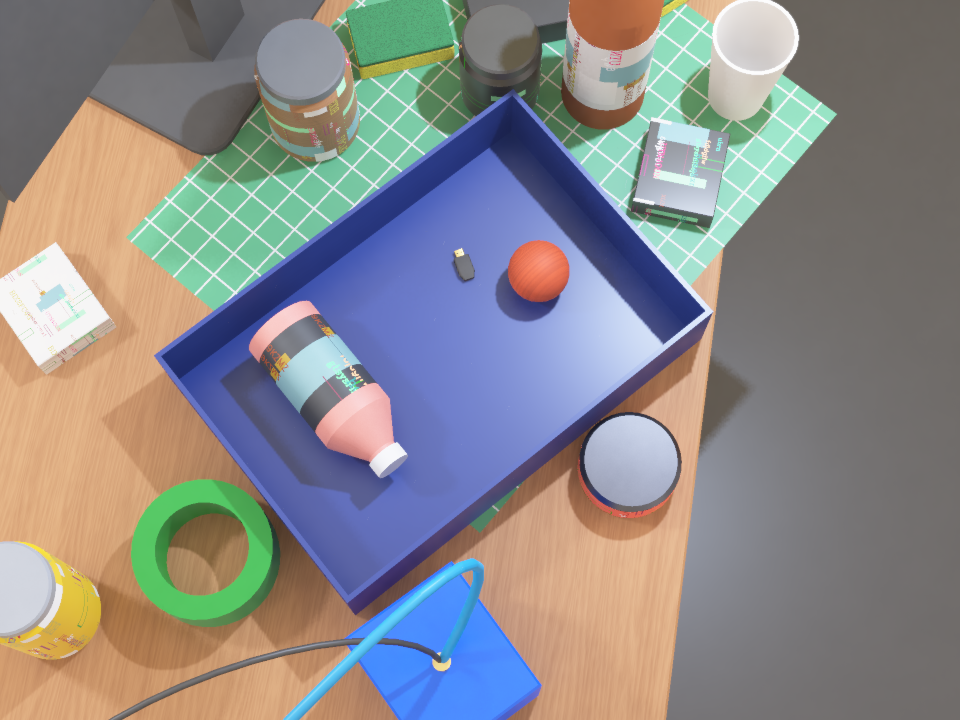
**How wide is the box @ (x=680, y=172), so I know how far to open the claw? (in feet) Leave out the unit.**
0.2

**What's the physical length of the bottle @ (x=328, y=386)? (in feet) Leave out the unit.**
0.5

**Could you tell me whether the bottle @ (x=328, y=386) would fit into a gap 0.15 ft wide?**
No.

